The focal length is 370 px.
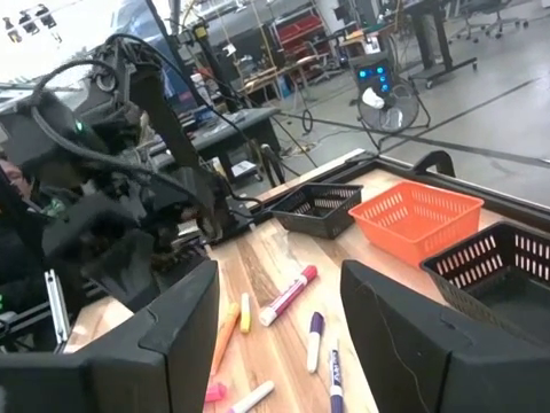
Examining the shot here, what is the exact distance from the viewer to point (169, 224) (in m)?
0.35

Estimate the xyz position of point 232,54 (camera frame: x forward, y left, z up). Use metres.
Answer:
(4.447, 0.521, 1.819)

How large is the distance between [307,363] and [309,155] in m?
3.51

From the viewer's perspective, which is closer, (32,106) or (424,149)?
(32,106)

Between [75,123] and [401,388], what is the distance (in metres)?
0.32

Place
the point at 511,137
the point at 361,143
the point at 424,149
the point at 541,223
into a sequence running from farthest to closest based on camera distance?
the point at 361,143, the point at 424,149, the point at 511,137, the point at 541,223

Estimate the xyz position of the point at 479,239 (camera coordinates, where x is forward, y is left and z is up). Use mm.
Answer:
(432, -226, -36)

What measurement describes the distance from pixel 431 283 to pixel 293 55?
4.52 metres

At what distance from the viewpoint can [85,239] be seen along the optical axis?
10.62 inches

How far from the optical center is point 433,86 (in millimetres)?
4534

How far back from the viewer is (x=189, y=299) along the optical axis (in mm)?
78

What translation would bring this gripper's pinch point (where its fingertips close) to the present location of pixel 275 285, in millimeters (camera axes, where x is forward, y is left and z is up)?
(477, 1, -104)

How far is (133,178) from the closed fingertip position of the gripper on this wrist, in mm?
278

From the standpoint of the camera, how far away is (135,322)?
0.224ft

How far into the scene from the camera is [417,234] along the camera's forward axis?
22.86 inches

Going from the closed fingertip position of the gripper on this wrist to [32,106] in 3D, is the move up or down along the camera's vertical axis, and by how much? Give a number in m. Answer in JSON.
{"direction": "up", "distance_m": 0.105}

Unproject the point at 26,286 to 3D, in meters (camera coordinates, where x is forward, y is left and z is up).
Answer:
(1.139, 0.806, -0.259)

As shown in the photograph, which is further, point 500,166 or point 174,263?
point 500,166

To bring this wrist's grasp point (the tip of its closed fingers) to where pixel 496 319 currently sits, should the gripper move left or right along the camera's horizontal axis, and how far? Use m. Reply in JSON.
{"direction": "right", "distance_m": 0.187}

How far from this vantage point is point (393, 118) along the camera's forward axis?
141.08 inches

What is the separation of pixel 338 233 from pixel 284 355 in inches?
10.24

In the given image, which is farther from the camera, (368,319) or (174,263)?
(174,263)

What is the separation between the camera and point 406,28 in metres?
4.36

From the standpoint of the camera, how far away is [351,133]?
4034 mm

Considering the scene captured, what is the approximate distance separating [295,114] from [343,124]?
93.0 cm

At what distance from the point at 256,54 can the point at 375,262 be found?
4451mm

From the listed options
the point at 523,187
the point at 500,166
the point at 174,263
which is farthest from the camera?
the point at 500,166
